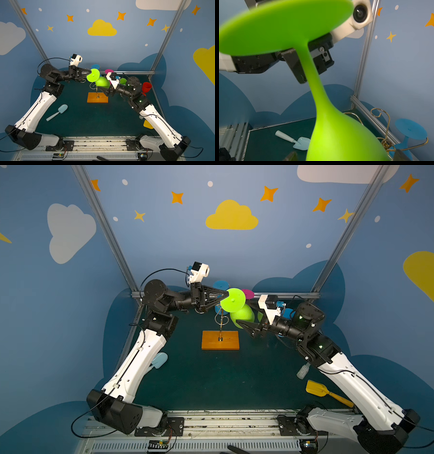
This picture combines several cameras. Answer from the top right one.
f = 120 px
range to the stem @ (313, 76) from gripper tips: 6 cm.
